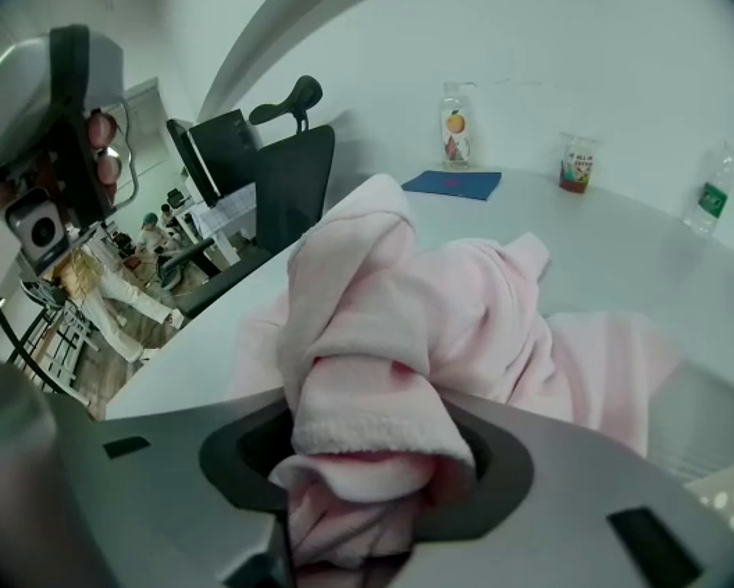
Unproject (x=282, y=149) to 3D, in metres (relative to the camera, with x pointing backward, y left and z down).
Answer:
(-0.704, 0.336, -0.573)

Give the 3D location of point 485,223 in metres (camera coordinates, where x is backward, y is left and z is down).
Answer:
(-0.305, -0.194, -0.115)

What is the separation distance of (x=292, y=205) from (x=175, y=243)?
10.822 ft

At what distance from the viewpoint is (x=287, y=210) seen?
2.486 ft

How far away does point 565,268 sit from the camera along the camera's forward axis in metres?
0.203

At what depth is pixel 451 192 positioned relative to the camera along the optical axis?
0.405 metres

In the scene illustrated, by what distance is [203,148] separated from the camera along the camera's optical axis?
896 mm

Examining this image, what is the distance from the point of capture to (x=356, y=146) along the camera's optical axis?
2.443ft

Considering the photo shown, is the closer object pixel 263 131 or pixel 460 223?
pixel 460 223

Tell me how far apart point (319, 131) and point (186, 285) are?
8.267 ft

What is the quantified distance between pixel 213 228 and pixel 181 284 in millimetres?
1748

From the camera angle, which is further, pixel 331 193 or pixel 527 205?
pixel 331 193

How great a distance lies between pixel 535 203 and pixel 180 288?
3131 millimetres

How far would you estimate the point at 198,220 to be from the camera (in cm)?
105.4

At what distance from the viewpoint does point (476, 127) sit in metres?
0.441

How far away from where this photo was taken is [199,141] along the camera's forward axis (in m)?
0.856

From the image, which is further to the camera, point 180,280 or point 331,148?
point 180,280
